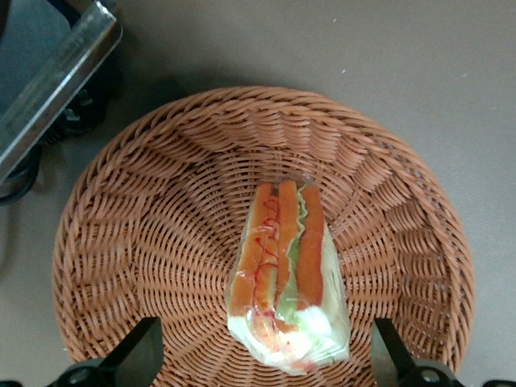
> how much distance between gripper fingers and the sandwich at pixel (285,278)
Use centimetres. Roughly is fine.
2 centimetres
